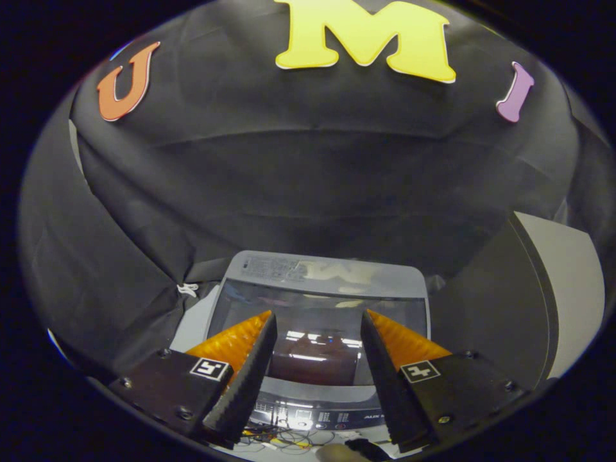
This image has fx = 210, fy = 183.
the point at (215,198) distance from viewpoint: 43.0 cm
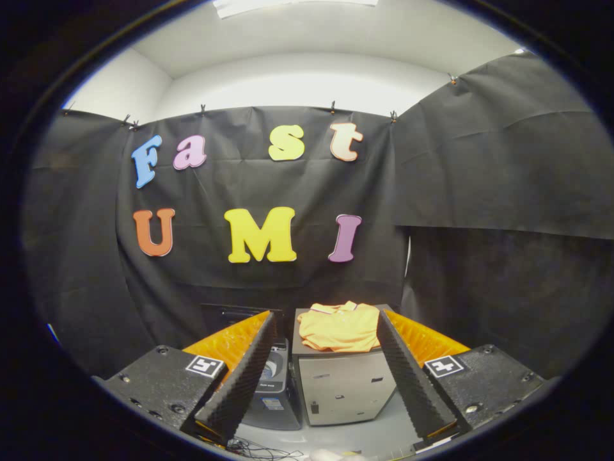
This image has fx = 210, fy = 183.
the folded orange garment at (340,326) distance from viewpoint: 56.7 cm
